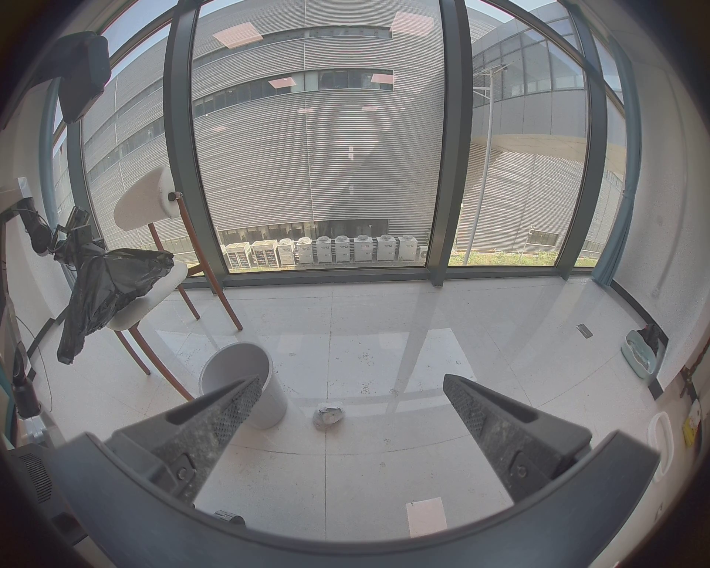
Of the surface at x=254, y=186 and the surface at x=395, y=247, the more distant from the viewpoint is the surface at x=395, y=247.
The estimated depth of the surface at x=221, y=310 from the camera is 97.6 centimetres.
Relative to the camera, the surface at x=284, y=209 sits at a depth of 101.2 centimetres.
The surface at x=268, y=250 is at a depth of 113.5 centimetres.
